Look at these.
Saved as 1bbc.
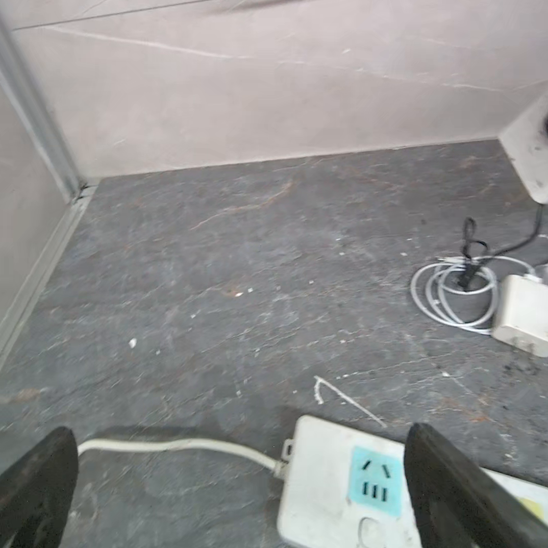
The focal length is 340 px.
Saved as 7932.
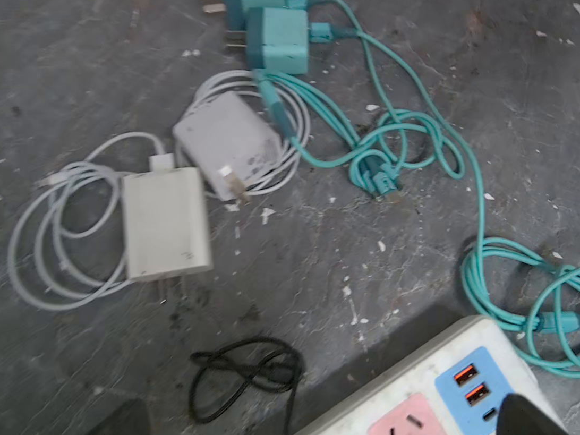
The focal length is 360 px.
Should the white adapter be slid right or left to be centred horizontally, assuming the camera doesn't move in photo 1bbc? Left
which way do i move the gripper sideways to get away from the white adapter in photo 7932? Right
